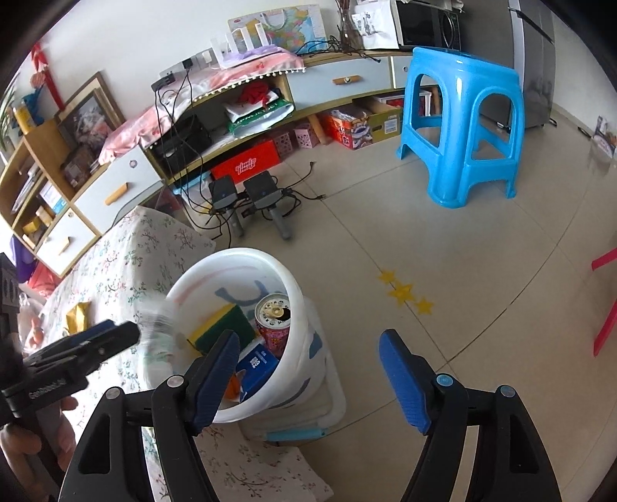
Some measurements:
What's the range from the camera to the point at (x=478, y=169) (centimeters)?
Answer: 51.1 centimeters
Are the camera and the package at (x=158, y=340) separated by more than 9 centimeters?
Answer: yes
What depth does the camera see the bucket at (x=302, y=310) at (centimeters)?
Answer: 20.4 centimeters
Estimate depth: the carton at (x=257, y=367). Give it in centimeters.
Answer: 23.8 centimeters
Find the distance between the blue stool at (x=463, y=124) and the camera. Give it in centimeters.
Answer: 42.5 centimeters
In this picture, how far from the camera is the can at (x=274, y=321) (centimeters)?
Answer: 25.0 centimeters
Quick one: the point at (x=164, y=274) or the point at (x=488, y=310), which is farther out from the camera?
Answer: the point at (x=488, y=310)
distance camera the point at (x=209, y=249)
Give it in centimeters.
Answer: 53.6 centimeters
